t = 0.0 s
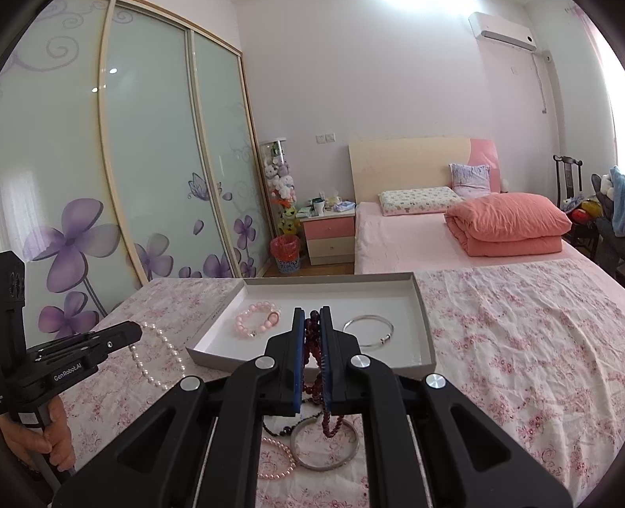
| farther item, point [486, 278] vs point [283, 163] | point [283, 163] |
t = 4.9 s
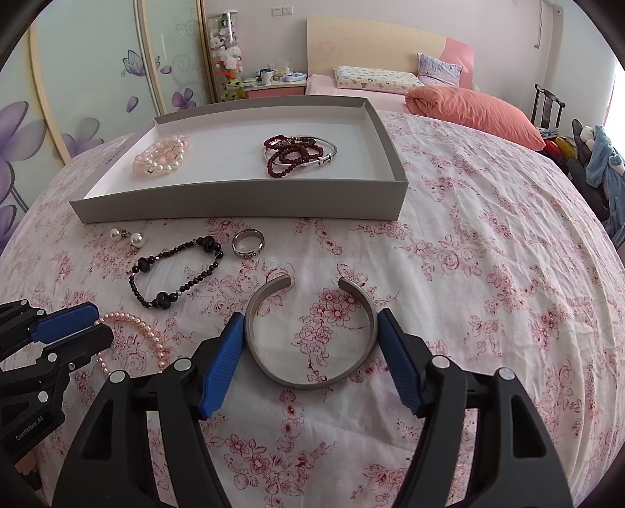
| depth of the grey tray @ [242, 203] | 16.1 cm |
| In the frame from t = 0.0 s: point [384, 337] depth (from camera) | 31.6 cm |
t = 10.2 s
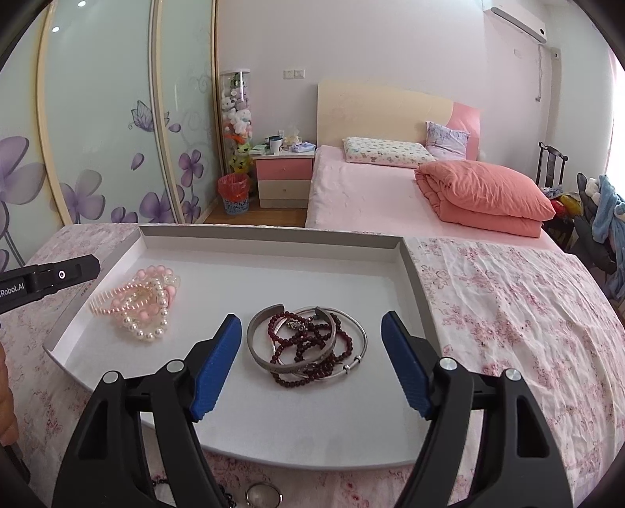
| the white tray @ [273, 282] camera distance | 23.5 cm |
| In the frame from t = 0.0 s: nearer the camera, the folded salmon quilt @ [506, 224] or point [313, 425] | point [313, 425] |
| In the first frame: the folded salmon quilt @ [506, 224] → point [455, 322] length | 96.0 cm |
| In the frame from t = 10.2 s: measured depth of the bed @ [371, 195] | 116.1 cm |
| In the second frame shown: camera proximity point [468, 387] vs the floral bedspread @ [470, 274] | point [468, 387] |
